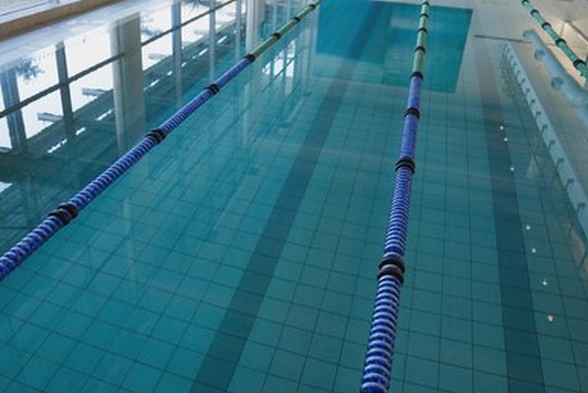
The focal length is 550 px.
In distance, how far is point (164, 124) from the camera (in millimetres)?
4185

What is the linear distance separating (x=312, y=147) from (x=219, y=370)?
2.39m

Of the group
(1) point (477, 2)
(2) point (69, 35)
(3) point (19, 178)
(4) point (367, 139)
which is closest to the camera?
(3) point (19, 178)

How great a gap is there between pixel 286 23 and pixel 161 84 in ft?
10.4

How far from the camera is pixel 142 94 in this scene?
498 cm

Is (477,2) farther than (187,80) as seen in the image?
Yes

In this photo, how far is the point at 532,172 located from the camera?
4.22m

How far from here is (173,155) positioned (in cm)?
395

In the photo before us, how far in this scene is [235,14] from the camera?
27.1 ft

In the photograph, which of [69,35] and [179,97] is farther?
[69,35]

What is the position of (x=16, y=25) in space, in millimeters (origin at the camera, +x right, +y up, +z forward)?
(-3419, 2111, 6410)

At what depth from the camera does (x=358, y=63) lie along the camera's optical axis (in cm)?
657

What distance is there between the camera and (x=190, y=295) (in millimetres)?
2651

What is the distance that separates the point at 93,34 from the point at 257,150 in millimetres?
3672

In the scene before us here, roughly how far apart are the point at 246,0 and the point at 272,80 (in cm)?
424

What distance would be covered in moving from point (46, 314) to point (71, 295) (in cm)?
16

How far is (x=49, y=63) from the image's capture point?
5.50 metres

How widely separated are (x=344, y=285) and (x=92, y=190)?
1.58 metres

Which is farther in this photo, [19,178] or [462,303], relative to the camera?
[19,178]

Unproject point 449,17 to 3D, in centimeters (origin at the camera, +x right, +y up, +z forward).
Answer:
(250, 291, 928)

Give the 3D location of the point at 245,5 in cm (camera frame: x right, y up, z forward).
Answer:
(-81, 314, 896)

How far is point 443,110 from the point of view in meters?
5.25

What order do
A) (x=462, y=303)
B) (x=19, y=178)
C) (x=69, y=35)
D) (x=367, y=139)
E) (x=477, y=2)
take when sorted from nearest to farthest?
(x=462, y=303), (x=19, y=178), (x=367, y=139), (x=69, y=35), (x=477, y=2)
